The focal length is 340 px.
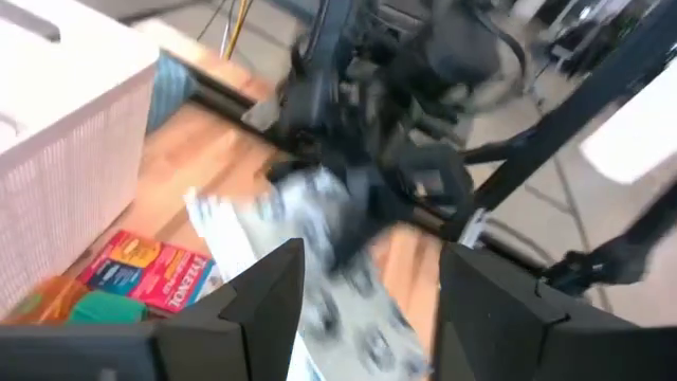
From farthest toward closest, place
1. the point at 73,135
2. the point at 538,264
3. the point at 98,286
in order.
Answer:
the point at 538,264, the point at 98,286, the point at 73,135

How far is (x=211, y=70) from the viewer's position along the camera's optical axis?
2.381 feet

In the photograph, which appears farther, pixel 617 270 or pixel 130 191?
pixel 617 270

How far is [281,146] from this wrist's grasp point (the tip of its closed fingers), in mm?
562

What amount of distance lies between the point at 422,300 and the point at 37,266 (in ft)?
1.607

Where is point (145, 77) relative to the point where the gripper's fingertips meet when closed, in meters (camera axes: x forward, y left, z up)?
(0.197, 0.187, 0.124)

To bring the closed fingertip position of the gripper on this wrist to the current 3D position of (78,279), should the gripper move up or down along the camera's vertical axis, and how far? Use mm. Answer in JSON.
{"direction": "down", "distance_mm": 71}

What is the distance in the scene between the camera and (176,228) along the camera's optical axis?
456 millimetres

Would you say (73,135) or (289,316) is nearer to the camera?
(289,316)

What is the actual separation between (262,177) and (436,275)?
0.349 metres

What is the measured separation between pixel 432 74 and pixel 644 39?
29.2 centimetres

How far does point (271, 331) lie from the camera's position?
72mm

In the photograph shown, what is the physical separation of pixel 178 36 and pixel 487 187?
722mm

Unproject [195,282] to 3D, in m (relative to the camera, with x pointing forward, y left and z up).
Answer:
(0.390, 0.167, -0.101)

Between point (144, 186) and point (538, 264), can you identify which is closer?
point (144, 186)

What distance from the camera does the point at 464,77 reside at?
0.252 meters

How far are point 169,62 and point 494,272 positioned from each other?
0.654 meters

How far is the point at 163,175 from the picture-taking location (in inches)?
19.78

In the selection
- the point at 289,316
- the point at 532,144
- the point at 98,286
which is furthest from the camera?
the point at 532,144

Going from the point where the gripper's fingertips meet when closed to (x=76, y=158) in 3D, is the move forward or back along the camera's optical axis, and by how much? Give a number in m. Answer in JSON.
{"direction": "forward", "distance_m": 0.163}

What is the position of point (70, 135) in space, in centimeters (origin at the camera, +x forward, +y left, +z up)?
(25.0, 20.0, 4.3)

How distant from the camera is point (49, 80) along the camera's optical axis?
1.258 feet

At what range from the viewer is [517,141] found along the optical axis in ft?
1.606

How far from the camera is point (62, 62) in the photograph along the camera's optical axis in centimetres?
36.7

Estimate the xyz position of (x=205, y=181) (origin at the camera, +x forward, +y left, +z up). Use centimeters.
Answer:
(52.8, 21.0, 1.9)

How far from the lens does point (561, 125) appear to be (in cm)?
44.8

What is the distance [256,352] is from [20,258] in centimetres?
33.2
